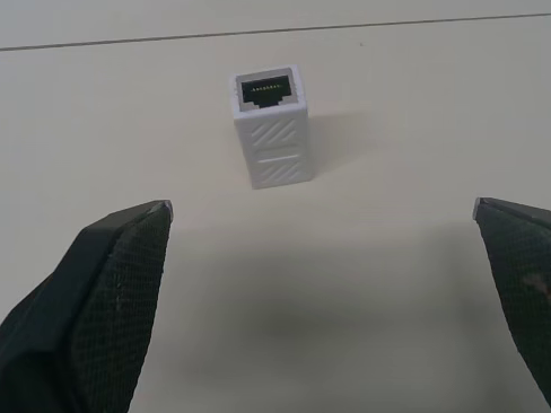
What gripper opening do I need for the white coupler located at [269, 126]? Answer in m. About 0.020 meters, judging by the image.
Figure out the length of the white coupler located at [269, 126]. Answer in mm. Probably 37 millimeters.
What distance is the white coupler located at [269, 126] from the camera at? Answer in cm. Maybe 12.4 centimeters.
